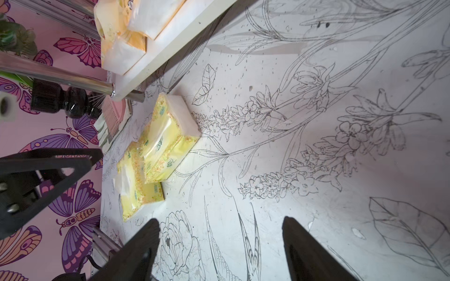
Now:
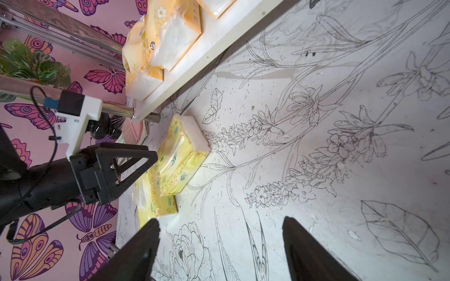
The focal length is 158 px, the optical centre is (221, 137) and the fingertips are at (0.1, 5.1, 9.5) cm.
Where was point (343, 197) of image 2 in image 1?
[349, 192]
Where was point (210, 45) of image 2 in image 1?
[202, 7]
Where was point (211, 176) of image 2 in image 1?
[201, 163]
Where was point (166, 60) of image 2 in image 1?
[148, 25]
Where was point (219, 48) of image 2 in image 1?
[214, 10]
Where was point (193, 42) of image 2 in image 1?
[182, 2]
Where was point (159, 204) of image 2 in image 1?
[143, 192]
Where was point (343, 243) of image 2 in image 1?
[345, 240]
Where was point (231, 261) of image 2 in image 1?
[221, 252]
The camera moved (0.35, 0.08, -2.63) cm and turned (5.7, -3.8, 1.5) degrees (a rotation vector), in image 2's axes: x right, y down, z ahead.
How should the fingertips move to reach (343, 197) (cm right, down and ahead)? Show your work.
Same point in image 1: (349, 192)
Lens distortion: small
Corrected for the turn = (349, 192) rotated by (-5.7, 3.8, -1.5) degrees = (375, 210)
Shift in x = 375 - 343 = 32 px
Pixels from centre = 375 - 221 = 154 px
Depth = (focal length * move right - pixels from centre * move ahead) / shift = (158 * 0.35 - 154 * (-2.63)) / 32 = (55.3 - (-405.02)) / 32 = 460.32 / 32 = 14.4 cm
Right of the camera: about 11.2 cm
Down from the camera: about 5.1 cm
Offset = (right, down, depth) - fingertips = (11.2, 5.1, 14.4) - (0.1, 5.1, 9.5) = (11.1, 0.0, 4.9) cm
Between the fingers? no
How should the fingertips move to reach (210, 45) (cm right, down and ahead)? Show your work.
Same point in image 1: (202, 7)
Lens distortion: small
Corrected for the turn = (202, 7) rotated by (-5.7, 3.8, -1.5) degrees = (211, 32)
Shift in y = 32 - 45 = -13 px
Pixels from centre = 32 - 137 = -105 px
Depth = (focal length * move down - pixels from centre * move ahead) / shift = (158 * 0.08 - (-105) * (-2.63)) / (-13) = (12.64 - 276.15) / (-13) = -263.51 / (-13) = 20.3 cm
Right of the camera: about -1.4 cm
Down from the camera: about -11.1 cm
Offset = (right, down, depth) - fingertips = (-1.4, -11.1, 20.3) - (0.1, 5.1, 9.5) = (-1.5, -16.2, 10.8) cm
Between the fingers? no
